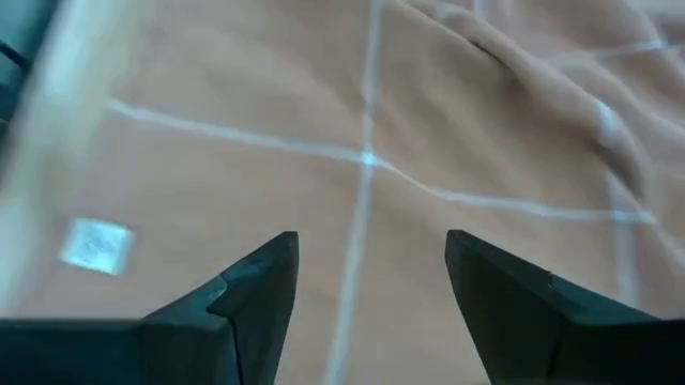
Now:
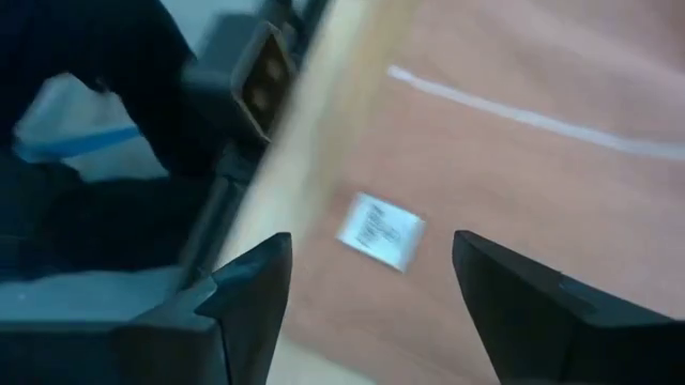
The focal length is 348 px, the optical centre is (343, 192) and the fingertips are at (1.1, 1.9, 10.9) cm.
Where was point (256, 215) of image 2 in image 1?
out of view
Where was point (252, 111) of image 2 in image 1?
out of view
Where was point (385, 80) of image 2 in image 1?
[107, 113]
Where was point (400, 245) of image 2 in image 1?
[115, 256]
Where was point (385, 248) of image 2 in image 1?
[103, 260]
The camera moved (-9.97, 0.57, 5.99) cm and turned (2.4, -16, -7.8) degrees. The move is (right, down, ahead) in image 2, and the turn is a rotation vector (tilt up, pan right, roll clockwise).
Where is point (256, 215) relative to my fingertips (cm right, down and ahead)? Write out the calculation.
Same point in image 1: out of view, so can't triangulate
Estimated depth ≈ 16.9 cm
Right of the camera = (x - centre x) × depth / focal length = (256 - 343) × 16.9 / 348 = -4.2 cm
Down from the camera = (y - centre y) × depth / focal length = (215 - 192) × 16.9 / 348 = 1.1 cm
From the fingertips = (right, down, depth) - fingertips = (-4.2, 1.1, 16.9) - (1.1, 1.9, 10.9) = (-5.3, -0.8, 6.0) cm
Between the fingers? no
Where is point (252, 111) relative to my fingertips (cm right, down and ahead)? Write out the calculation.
Same point in image 1: out of view, so can't triangulate
Estimated depth ≈ 15.7 cm
Right of the camera = (x - centre x) × depth / focal length = (252 - 343) × 15.7 / 348 = -4.1 cm
Down from the camera = (y - centre y) × depth / focal length = (111 - 192) × 15.7 / 348 = -3.7 cm
From the fingertips = (right, down, depth) - fingertips = (-4.1, -3.7, 15.7) - (1.1, 1.9, 10.9) = (-5.2, -5.6, 4.8) cm
Between the fingers? no
